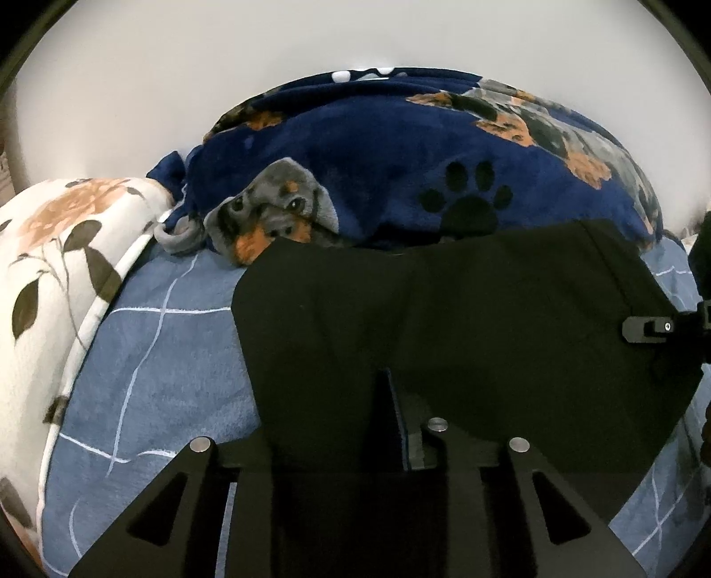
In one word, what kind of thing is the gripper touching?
Cloth
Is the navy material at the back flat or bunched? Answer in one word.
Bunched
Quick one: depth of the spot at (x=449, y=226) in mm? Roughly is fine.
205 mm
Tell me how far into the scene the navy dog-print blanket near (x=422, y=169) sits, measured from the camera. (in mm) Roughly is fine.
183 mm
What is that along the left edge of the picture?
Cream fabric with a floral print
